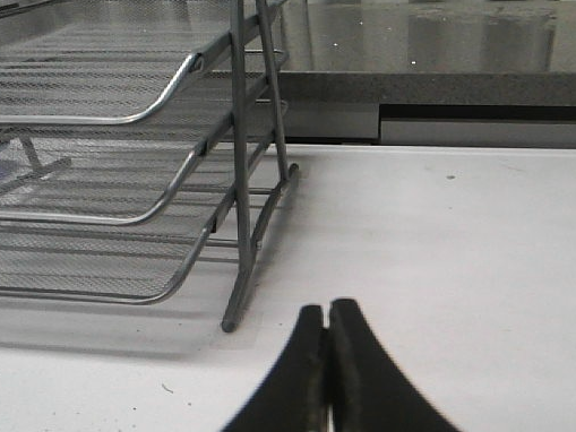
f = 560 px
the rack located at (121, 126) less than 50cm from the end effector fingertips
yes
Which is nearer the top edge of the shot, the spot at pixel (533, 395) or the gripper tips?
the gripper tips
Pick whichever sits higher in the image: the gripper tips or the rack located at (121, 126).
the rack located at (121, 126)
